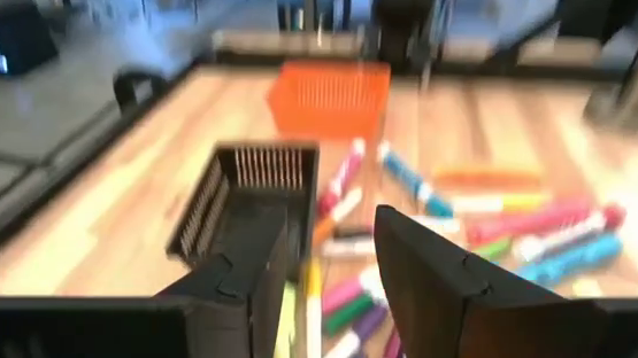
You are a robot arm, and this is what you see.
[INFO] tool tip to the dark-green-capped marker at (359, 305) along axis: 140 millimetres
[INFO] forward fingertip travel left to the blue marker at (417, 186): 260 millimetres
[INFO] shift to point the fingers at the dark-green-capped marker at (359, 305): right: 37 millimetres / down: 154 millimetres
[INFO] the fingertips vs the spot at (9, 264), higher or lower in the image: higher
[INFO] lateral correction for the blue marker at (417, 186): right
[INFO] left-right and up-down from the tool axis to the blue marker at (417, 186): right: 113 millimetres / down: 104 millimetres
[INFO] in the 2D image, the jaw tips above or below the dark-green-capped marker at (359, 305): above
